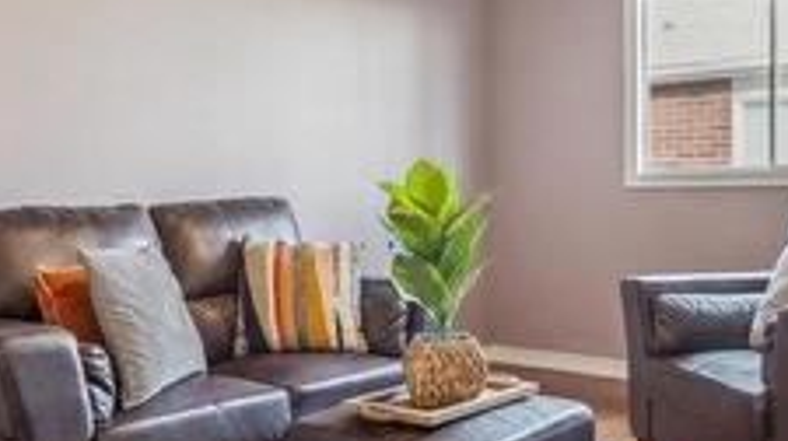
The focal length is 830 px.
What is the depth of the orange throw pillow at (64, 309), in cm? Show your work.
Opposite edges: (65, 266), (84, 343)
Real size ~ 24.1 cm
Size in pixels = sqrt((84 - 65)**2 + (343 - 266)**2) = 79 px
Distance from the camera = focal length * real size / size in pixels = 830 * 24.1 / 79 = 253.2 cm
